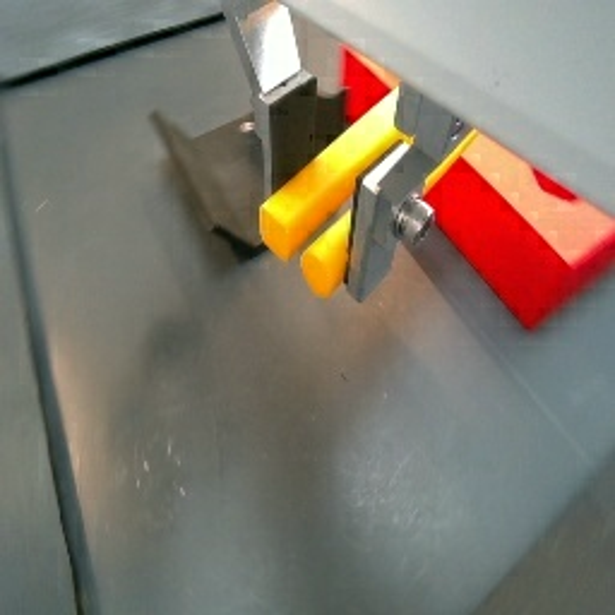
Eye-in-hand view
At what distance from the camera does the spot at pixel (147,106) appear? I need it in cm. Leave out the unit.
36.9
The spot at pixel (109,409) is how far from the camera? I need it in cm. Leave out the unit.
22.0
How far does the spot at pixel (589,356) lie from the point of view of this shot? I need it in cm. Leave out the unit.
23.7
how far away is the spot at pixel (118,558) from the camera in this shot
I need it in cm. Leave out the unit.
18.4
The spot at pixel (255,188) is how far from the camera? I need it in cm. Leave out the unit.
30.1
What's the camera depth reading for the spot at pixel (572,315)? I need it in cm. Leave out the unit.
25.2
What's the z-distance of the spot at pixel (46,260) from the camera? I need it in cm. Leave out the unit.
27.5
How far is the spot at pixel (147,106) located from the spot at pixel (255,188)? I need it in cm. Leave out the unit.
15.5
